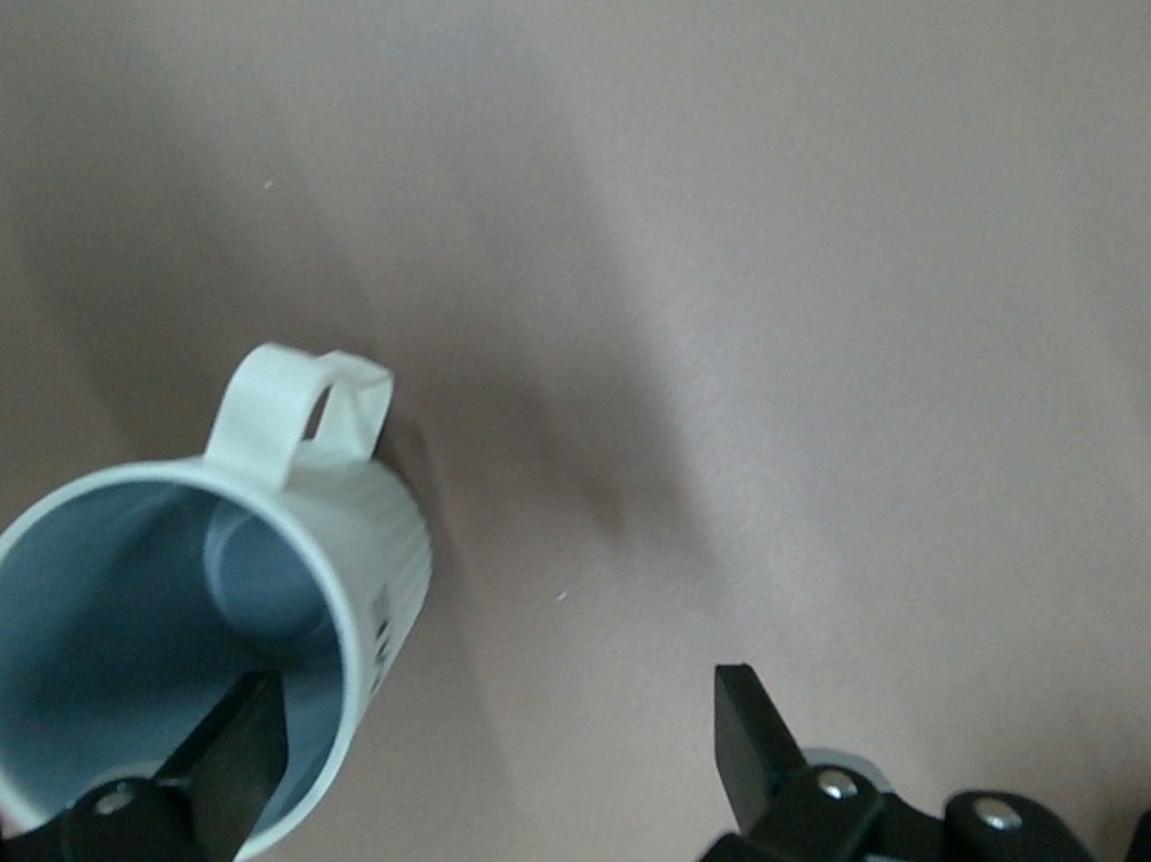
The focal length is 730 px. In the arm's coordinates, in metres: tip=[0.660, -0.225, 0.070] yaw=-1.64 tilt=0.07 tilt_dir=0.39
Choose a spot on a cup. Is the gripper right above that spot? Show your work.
Cup: at (189, 656)
Going straight down, the gripper lands at: (522, 586)
Error right in the picture ≈ -0.093 m
Error up in the picture ≈ -0.012 m
Picture right, in the arm's axes = (cos(yaw), sin(yaw)) = (cos(-1.64), sin(-1.64)) = (-0.069, -0.998)
Picture up, in the arm's axes = (-sin(yaw), cos(yaw)) = (0.998, -0.069)
Move = error right · picture right + error up · picture up = -0.093 · (-0.069, -0.998) + (-0.012) · (0.998, -0.069) = (-0.006, 0.094) m
Target = tip + move = (0.660, -0.225) + (-0.006, 0.094) = (0.654, -0.131) m
Length of the move = √((-0.006)² + 0.094²) = 0.094 m
Lined up (within 0.02 m)? 0.094 ≥ 0.02, so no
